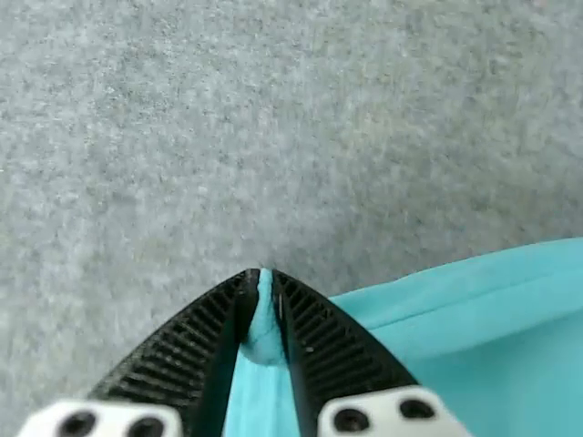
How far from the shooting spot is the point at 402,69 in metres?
0.217

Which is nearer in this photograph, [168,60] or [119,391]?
[119,391]

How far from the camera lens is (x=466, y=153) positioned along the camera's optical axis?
0.697 ft

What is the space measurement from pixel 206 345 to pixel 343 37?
181 millimetres

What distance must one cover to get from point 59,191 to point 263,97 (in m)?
0.117

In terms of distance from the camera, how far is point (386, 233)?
0.690 ft

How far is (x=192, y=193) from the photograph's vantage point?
21.5 centimetres

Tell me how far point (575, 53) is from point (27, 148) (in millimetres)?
291

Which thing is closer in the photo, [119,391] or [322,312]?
[119,391]

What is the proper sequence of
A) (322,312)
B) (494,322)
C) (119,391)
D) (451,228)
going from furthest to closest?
(451,228) → (494,322) → (322,312) → (119,391)

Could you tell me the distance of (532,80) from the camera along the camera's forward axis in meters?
0.214

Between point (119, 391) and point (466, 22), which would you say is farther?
point (466, 22)

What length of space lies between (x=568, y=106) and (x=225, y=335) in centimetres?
21.3

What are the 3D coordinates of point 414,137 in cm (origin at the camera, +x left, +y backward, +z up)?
(-6.8, -21.4, 3.9)

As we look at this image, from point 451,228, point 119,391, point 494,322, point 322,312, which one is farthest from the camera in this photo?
point 451,228

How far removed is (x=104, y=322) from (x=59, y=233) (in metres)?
0.052

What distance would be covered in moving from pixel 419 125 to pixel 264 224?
0.095 metres

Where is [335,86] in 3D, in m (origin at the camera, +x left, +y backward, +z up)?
(-0.028, -0.217, 0.066)

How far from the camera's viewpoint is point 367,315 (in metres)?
0.139

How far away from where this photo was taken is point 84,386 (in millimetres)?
209

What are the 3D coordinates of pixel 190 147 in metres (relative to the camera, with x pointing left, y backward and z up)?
(0.048, -0.216, 0.034)

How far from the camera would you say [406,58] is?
0.217 meters

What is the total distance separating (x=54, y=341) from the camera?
21.2 centimetres
